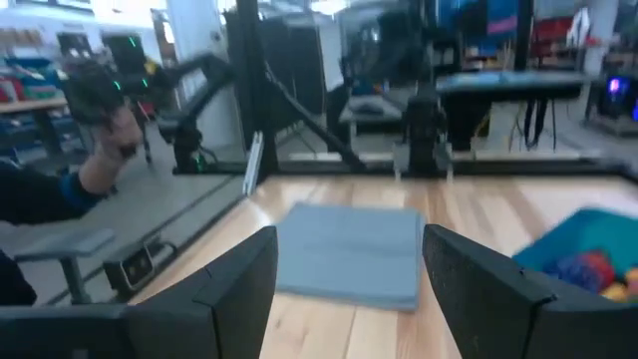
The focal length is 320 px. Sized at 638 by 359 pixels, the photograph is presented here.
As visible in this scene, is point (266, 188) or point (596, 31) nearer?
point (266, 188)

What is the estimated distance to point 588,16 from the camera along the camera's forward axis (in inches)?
160.94

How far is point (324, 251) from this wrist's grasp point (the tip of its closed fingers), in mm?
357

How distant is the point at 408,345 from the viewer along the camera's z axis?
30.1 centimetres

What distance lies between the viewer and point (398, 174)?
0.70 meters

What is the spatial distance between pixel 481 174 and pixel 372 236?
0.35 metres

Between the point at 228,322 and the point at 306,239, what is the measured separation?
1.410 ft

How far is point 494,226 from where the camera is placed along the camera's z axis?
19.14 inches

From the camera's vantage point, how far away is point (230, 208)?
24.79 inches

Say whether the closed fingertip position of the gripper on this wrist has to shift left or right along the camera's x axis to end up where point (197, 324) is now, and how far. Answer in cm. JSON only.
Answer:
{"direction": "left", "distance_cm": 3.0}

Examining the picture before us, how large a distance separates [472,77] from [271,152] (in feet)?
2.68

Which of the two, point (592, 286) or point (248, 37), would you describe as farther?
point (248, 37)

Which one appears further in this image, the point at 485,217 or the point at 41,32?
the point at 41,32

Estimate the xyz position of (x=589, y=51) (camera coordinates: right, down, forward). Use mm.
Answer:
(3522, -1687, 4163)

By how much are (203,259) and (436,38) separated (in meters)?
0.46

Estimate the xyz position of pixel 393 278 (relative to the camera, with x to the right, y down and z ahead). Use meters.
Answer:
(0.089, 0.118, 0.388)

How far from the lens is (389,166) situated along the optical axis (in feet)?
2.39

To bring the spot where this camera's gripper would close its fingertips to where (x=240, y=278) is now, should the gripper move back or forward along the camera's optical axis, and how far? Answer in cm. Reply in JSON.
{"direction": "back", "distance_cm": 3.9}

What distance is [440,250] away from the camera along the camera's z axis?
0.09 meters

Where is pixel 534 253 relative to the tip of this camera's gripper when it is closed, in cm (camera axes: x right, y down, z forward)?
(20.6, 5.5, 21.3)

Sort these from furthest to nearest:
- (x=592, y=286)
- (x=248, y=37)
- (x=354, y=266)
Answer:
(x=248, y=37)
(x=354, y=266)
(x=592, y=286)

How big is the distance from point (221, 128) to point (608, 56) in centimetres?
487.1

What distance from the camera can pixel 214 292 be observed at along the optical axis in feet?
0.20

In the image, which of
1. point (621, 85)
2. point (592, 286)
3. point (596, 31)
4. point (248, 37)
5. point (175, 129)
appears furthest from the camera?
point (596, 31)

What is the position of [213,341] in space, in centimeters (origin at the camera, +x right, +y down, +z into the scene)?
(-1.9, 2.9, 5.8)

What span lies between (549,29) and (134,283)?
232.42 inches

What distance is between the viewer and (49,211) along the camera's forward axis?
0.52 metres
